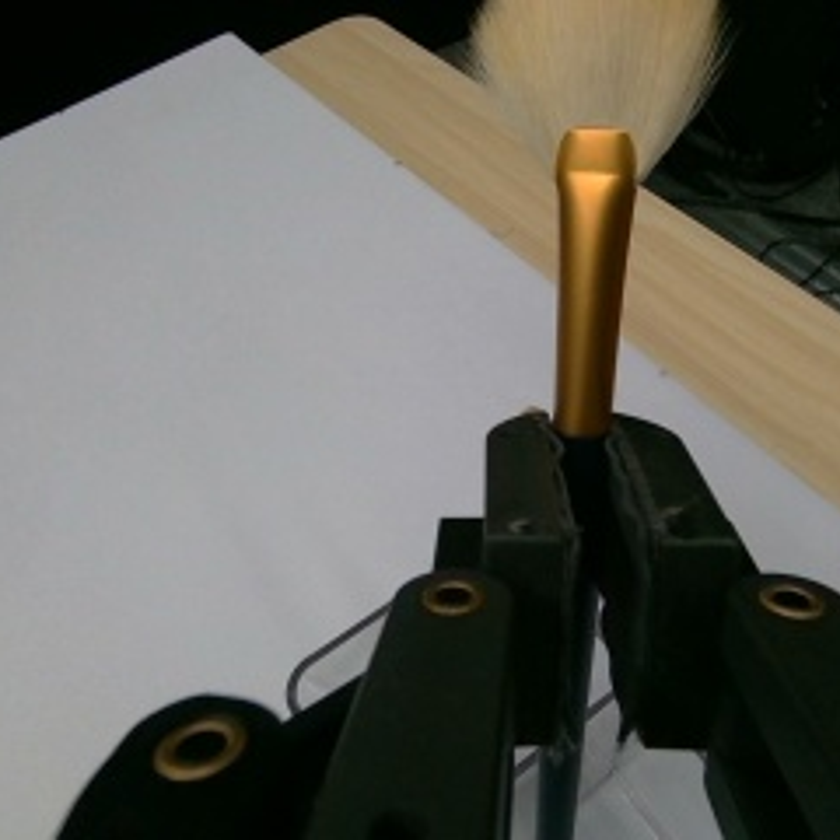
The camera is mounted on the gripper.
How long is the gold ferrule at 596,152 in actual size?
1.4 in
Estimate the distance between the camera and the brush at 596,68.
3.4 in
